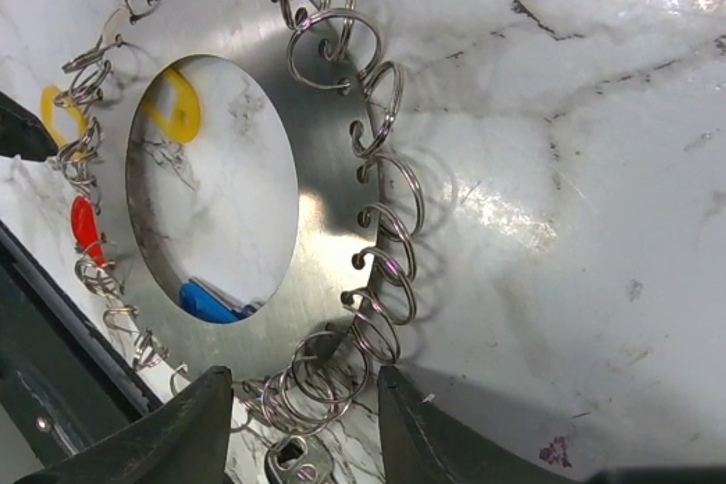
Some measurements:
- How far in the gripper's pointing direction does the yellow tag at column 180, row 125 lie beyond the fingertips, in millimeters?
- The approach depth from the fingertips to the yellow tag at column 180, row 125 is about 92 millimeters.
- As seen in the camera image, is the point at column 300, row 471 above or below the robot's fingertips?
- The point at column 300, row 471 appears below the robot's fingertips in the camera image.
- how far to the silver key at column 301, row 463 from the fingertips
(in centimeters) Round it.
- The distance separating the silver key at column 301, row 463 from the fingertips is 5 centimeters.
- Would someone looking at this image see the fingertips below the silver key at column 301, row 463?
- No.
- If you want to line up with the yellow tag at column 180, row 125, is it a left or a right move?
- The yellow tag at column 180, row 125 is positioned to the gripper's left.
